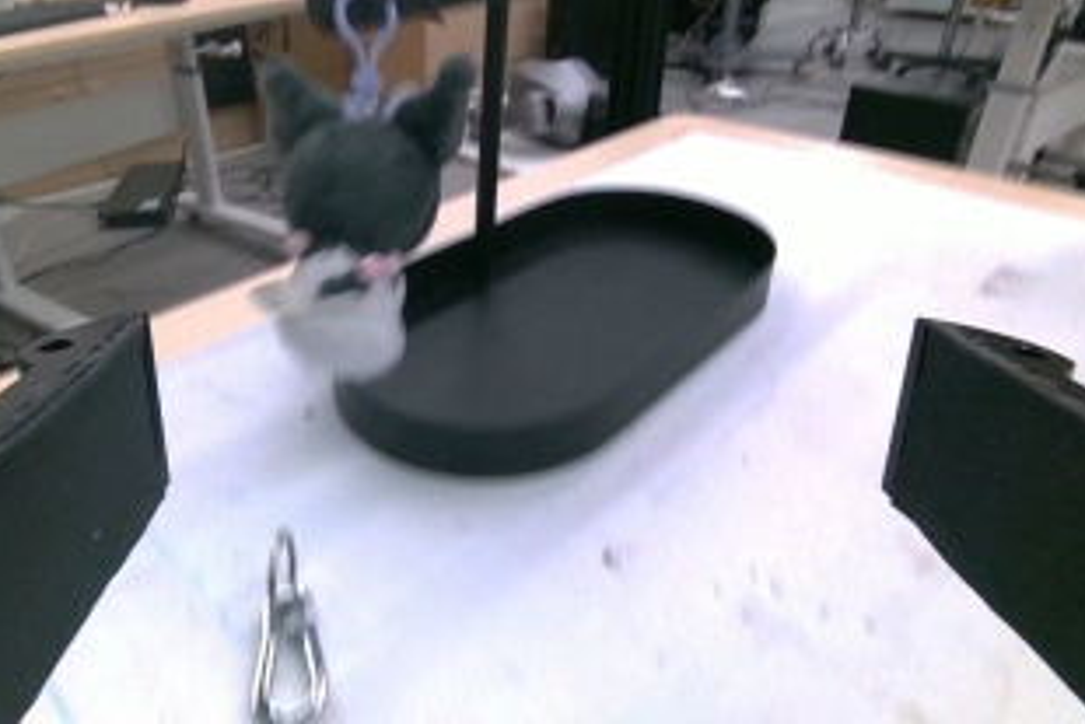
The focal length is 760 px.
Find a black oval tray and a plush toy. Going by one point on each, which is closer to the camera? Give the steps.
Black oval tray: at (568, 309), depth ≈ 44.3 cm
Plush toy: at (362, 162), depth ≈ 31.4 cm
Compare the depths: 31.4 < 44.3
Closer: plush toy
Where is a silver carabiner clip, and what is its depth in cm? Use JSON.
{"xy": [292, 627], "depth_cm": 26.2}
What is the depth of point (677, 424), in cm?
35.3
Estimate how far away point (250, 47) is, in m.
2.530
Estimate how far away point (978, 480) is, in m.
0.082
